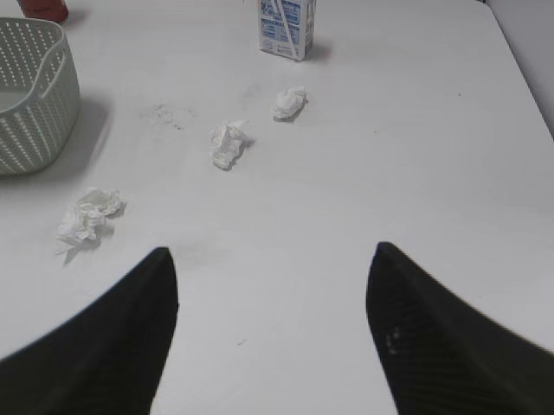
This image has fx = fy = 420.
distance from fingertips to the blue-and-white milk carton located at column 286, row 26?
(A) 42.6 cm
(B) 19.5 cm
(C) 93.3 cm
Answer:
A
